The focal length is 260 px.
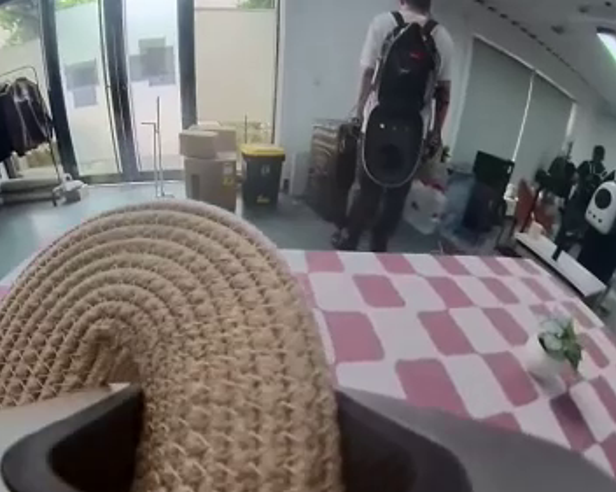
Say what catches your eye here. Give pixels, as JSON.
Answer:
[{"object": "woven lid", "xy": [184, 394]}]

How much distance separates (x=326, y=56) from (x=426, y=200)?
177.6 cm

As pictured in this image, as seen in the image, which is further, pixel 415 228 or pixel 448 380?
pixel 415 228

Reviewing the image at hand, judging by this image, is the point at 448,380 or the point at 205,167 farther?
the point at 205,167

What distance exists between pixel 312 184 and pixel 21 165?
12.346 feet

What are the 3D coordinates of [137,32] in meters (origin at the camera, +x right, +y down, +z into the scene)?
(-1.596, -2.306, 1.938)

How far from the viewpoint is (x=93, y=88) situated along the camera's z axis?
2036 mm

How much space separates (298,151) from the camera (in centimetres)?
280.1

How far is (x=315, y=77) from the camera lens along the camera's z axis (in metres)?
2.59

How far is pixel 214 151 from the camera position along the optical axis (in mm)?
2208

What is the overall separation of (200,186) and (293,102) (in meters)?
1.36

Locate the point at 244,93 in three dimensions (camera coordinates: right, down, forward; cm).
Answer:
(-62.5, -169.8, 265.2)

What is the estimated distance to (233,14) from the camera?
86.16 inches

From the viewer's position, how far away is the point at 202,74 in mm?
2400

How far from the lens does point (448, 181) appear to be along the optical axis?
3027 mm

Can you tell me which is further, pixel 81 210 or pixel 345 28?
pixel 345 28

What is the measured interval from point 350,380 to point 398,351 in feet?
0.28

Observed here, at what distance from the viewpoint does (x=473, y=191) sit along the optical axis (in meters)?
3.26
